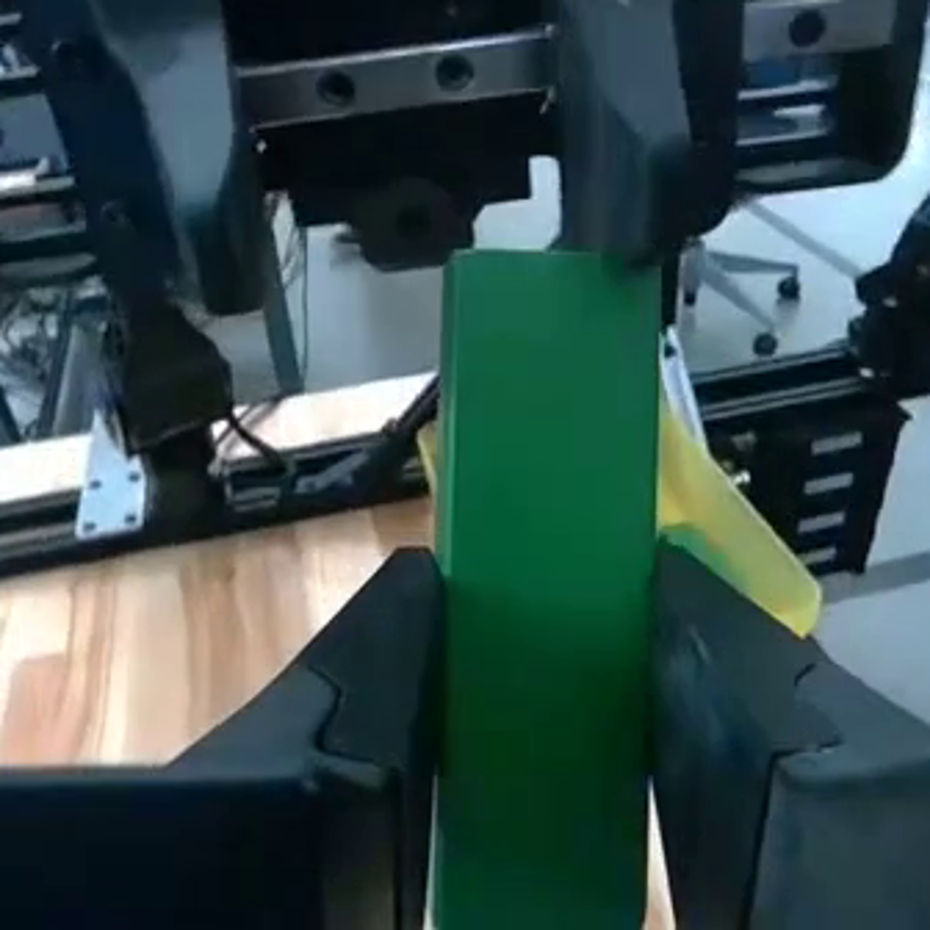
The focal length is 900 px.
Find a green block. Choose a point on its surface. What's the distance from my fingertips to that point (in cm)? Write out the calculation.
Where the fingertips would meet: at (529, 595), depth ≈ 11.0 cm
Green block: at (554, 311), depth ≈ 9.8 cm
Forward = object depth - fingertip depth = 9.8 - 11.0 = -1.2 cm
Right of the fingertips ≈ 0.2 cm
Down from the fingertips ≈ -3.3 cm
Straight-line distance = √(forward² + right² + down²) = √((-1.2)² + 0.2² + (-3.3)²) = 3.5 cm
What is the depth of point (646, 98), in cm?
10.1
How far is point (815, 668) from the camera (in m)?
0.074
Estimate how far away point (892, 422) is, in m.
0.758
